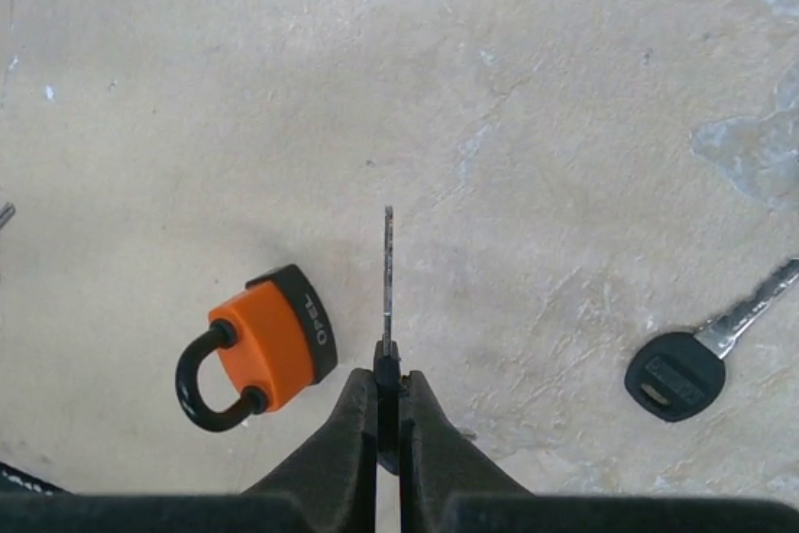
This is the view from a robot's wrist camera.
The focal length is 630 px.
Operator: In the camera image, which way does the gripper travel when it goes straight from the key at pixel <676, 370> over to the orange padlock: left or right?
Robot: Left
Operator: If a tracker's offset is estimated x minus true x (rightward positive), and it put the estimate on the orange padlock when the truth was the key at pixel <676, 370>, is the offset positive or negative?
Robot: Negative
